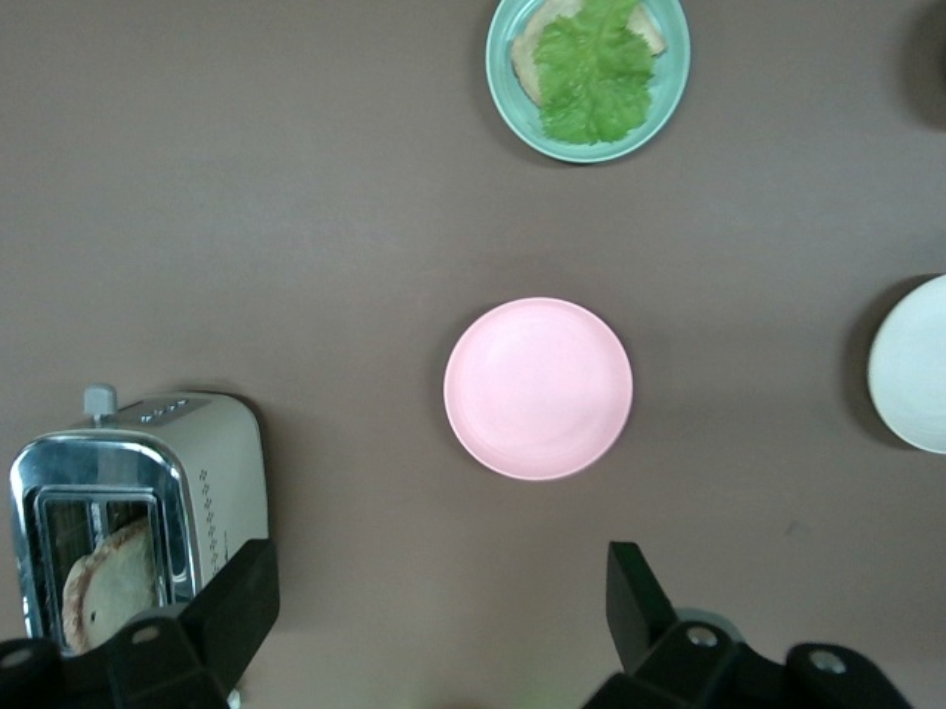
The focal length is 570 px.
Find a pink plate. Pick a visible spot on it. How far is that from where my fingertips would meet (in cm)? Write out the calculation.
Where the fingertips would meet: at (441, 577), depth ~ 16.4 cm
Pink plate: at (537, 383), depth ~ 62.8 cm
Forward = object depth - fingertip depth = 62.8 - 16.4 = 46.4 cm
Right of the fingertips ~ 7.6 cm
Down from the fingertips ~ -3.8 cm
Straight-line distance = sqrt(forward**2 + right**2 + down**2) = sqrt(46.4**2 + 7.6**2 + (-3.8)**2) = 47.2 cm
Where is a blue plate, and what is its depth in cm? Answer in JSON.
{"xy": [671, 67], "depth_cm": 57.3}
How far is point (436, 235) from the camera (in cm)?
61.2
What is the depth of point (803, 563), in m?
0.661
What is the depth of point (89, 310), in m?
0.624
